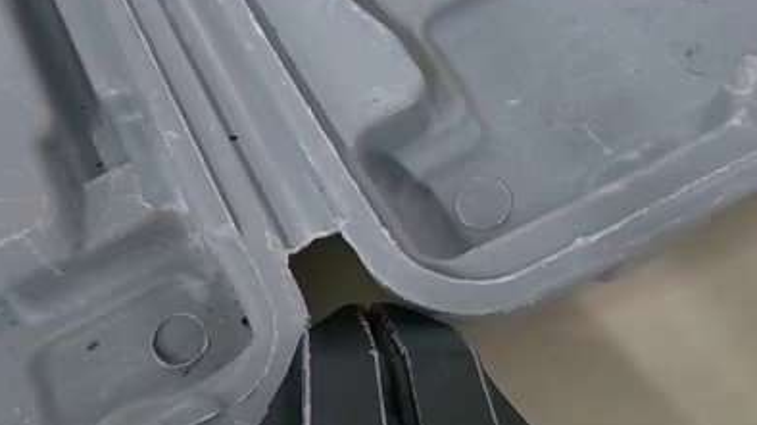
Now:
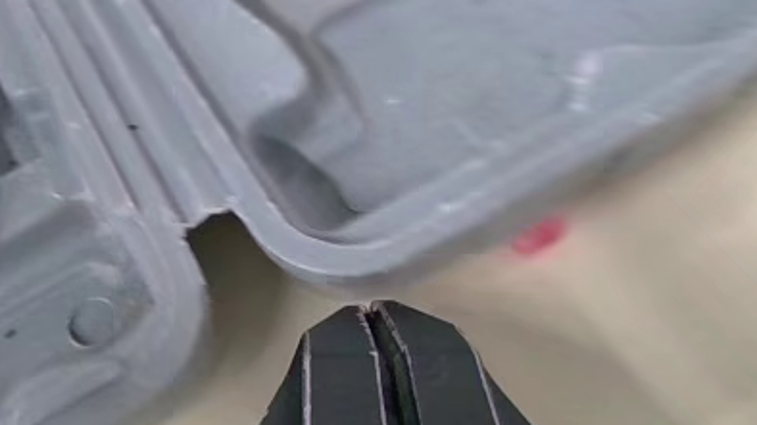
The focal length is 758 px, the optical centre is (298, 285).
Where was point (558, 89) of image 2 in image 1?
[709, 96]
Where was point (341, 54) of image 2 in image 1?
[455, 51]
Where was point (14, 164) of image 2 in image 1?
[101, 167]
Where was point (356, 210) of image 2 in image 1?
[468, 234]
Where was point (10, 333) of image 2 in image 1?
[92, 345]
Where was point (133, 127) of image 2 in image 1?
[234, 138]
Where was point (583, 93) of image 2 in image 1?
[744, 106]
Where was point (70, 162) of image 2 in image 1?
[160, 166]
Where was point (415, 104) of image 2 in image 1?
[541, 111]
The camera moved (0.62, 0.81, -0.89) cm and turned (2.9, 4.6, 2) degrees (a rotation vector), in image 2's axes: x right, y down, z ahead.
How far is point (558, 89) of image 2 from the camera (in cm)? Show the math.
In image 1: (709, 96)
Lens distortion: small
Without the rotation = (709, 96) rotated by (-2.9, -4.6, -2) degrees = (624, 130)
Shift in x = 624 - 558 = 66 px
Pixels from centre = 624 - 298 = 326 px
Depth = (focal length * move right - pixels from centre * move ahead) / shift = (758 * 0.62 - 326 * (-0.89)) / 66 = (469.96 - (-290.14)) / 66 = 760.1 / 66 = 11.5 cm
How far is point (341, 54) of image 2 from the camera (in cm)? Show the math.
In image 1: (455, 51)
Lens distortion: small
Without the rotation = (455, 51) rotated by (-2.9, -4.6, -2) degrees = (383, 91)
Shift in x = 383 - 341 = 42 px
Pixels from centre = 383 - 298 = 85 px
Depth = (focal length * move right - pixels from centre * move ahead) / shift = (758 * 0.62 - 85 * (-0.89)) / 42 = (469.96 - (-75.65)) / 42 = 545.61 / 42 = 13.0 cm
